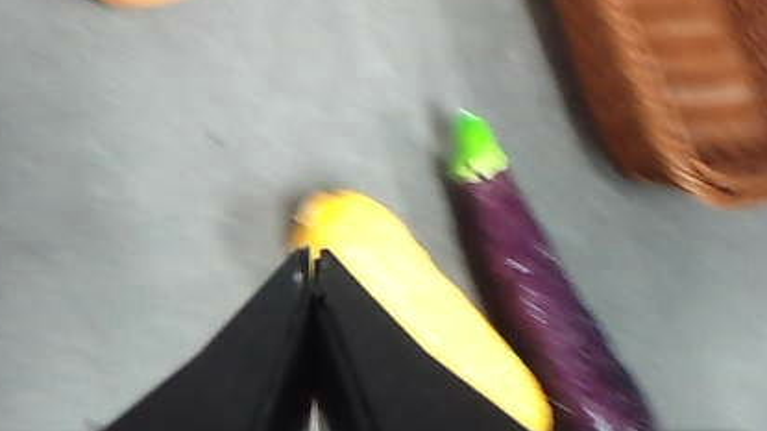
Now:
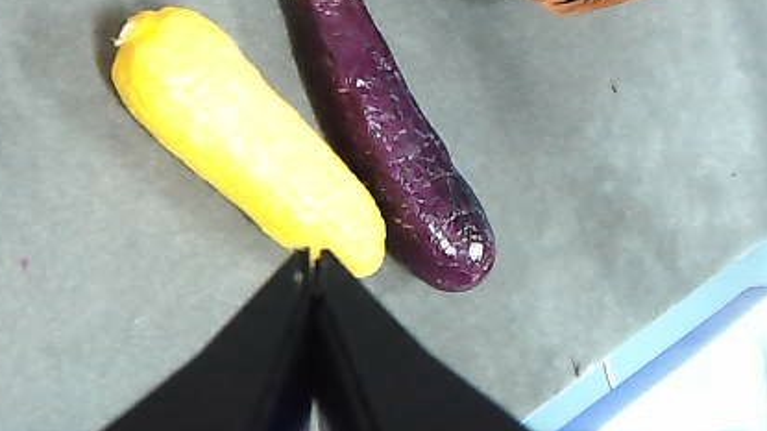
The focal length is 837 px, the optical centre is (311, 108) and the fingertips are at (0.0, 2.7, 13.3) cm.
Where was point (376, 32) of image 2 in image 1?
[536, 223]
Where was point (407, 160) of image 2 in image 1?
[568, 343]
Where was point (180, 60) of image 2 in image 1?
[352, 238]
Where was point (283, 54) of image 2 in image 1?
[449, 240]
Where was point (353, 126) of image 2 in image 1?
[514, 308]
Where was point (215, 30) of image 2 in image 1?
[385, 213]
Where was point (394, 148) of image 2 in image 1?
[555, 332]
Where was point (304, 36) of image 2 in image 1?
[468, 225]
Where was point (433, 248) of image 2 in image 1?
out of view
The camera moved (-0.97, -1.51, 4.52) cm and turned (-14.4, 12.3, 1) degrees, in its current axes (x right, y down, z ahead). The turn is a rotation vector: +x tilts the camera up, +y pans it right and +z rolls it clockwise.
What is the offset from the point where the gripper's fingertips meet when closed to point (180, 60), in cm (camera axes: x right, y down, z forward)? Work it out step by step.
Match in image 1: (352, 238)
Lens distortion: small
Without the rotation = (352, 238) rotated by (14.4, -12.3, -1) degrees = (171, 27)
Shift in y = 27 − 60 = -33 px
Pixels from centre = 27 − 108 = -81 px
Depth = (focal length × move down − pixels from centre × move ahead) ÷ shift = (837 × (-1.51) − (-81) × 4.52) ÷ (-33) = (-1263.87 − (-366.12)) ÷ (-33) = -897.75 ÷ (-33) = 27.2 cm
Right of the camera = (x − centre x) × depth ÷ focal length = (180 − 311) × 27.2 ÷ 837 = -4.3 cm
Down from the camera = (y − centre y) × depth ÷ focal length = (60 − 108) × 27.2 ÷ 837 = -1.6 cm
Offset = (right, down, depth) − fingertips = (-4.3, -1.6, 27.2) − (0.0, 2.7, 13.3) = (-4.3, -4.3, 13.9) cm
Between the fingers? no
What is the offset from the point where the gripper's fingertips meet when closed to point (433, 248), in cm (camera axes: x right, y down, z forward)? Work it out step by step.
Match in image 1: out of view, so can't triangulate
Depth ≈ 34.3 cm
Right of the camera = (x − centre x) × depth ÷ focal length = (433 − 311) × 34.3 ÷ 837 = 5.0 cm
Down from the camera = (y − centre y) × depth ÷ focal length = (248 − 108) × 34.3 ÷ 837 = 5.7 cm
Offset = (right, down, depth) − fingertips = (5.0, 5.7, 34.3) − (0.0, 2.7, 13.3) = (5.0, 3.0, 21.0) cm
Between the fingers? no
